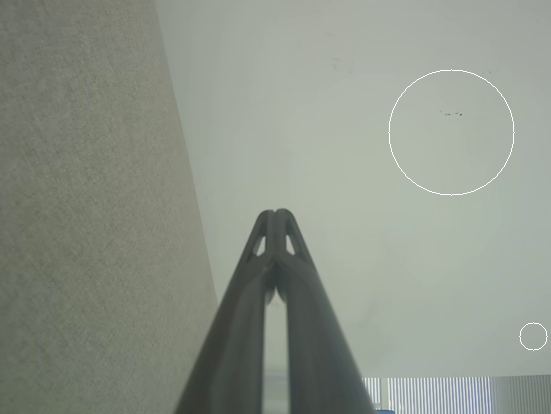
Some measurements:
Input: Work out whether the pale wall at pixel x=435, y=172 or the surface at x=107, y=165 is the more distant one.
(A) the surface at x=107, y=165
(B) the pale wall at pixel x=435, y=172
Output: B
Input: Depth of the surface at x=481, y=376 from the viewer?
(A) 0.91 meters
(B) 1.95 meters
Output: A
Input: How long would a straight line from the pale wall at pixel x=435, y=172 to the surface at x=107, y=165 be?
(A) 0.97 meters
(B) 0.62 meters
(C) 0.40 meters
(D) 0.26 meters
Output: B
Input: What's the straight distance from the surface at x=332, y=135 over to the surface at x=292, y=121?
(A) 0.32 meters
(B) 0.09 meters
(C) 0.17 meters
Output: B
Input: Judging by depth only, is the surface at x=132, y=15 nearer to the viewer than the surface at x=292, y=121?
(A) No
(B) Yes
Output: B
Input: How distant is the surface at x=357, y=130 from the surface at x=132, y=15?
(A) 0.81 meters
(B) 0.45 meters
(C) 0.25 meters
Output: B
